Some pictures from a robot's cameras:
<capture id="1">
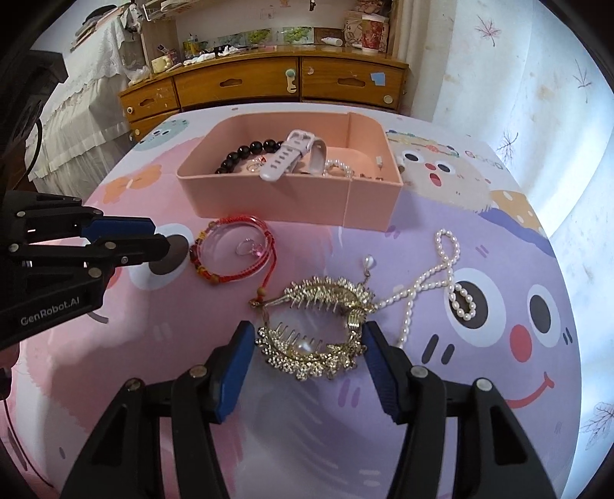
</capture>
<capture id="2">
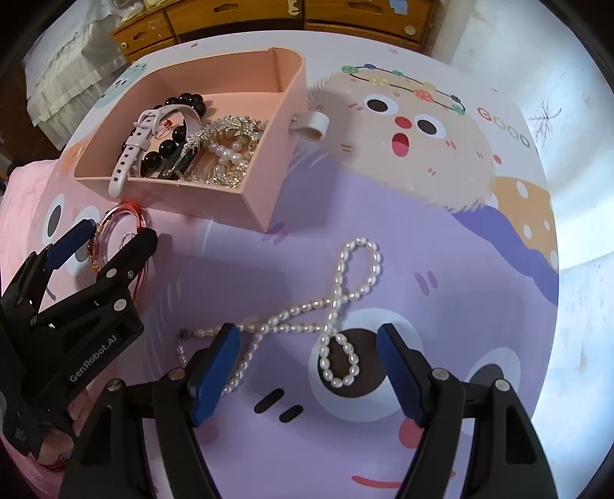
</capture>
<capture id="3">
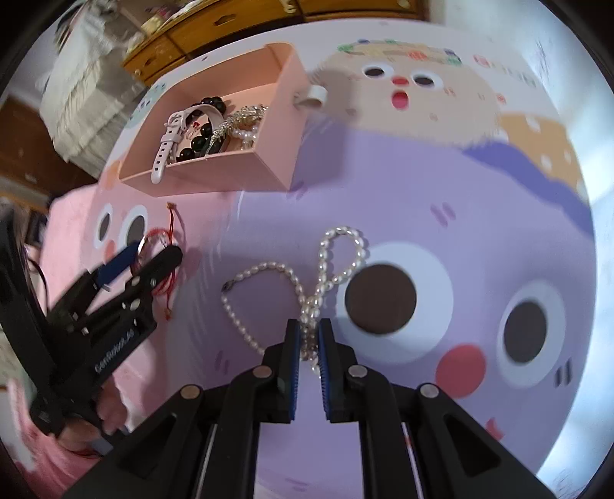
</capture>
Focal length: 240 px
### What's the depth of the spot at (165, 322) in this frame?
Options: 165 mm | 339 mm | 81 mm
165 mm

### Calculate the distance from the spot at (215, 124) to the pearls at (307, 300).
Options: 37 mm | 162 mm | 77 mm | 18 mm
162 mm

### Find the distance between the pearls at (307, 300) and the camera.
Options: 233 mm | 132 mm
132 mm

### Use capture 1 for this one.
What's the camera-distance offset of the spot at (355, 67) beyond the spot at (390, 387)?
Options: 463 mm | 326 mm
463 mm

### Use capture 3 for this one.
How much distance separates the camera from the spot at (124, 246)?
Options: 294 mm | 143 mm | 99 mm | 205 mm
205 mm

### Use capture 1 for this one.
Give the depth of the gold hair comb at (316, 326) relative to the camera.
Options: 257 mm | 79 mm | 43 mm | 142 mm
142 mm

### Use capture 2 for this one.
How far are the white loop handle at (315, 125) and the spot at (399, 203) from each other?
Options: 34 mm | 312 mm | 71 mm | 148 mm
71 mm

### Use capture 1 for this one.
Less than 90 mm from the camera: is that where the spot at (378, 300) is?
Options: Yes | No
No

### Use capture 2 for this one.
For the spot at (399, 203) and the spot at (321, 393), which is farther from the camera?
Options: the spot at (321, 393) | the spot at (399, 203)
the spot at (399, 203)

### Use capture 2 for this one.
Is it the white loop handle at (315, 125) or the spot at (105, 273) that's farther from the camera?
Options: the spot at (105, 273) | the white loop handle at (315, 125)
the white loop handle at (315, 125)

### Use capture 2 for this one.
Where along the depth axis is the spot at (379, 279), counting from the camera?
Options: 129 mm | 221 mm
129 mm

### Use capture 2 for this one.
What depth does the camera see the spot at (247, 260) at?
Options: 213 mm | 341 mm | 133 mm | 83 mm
133 mm

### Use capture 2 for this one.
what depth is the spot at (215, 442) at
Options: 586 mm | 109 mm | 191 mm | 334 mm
109 mm

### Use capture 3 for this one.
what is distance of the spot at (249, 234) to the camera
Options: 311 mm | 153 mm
153 mm

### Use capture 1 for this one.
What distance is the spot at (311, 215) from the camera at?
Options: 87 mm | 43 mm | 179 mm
179 mm

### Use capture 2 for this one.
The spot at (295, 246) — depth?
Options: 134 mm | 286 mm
134 mm

